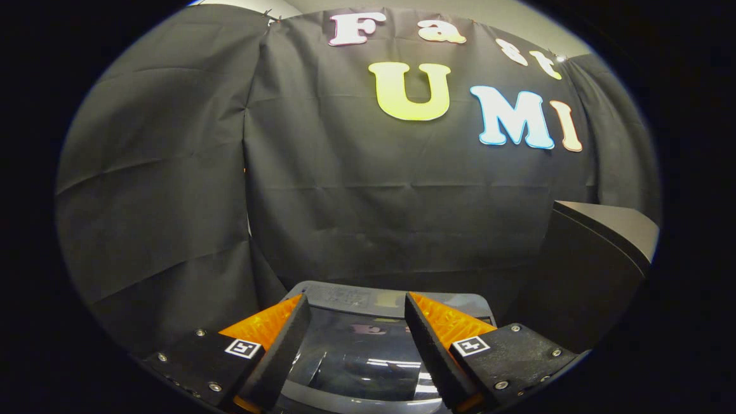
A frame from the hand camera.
Q: Not the pixel distance, the real one: how far is pixel (225,172) from the black cloth wall at pixel (203,197)?
A: The distance is about 4.7 inches.
Q: Can you tell how far the black cloth wall at pixel (203,197) is from the camera?
A: Approximately 18.6 inches.
Q: Tell me the distance from the viewpoint to pixel (235,193).
A: About 22.7 inches.
Q: farther from camera: pixel (204,263) or pixel (337,93)?
A: Pixel (337,93) is farther.
Q: Find how much deeper pixel (310,264) is than pixel (225,172) in this image.
A: Just about 7.8 inches.
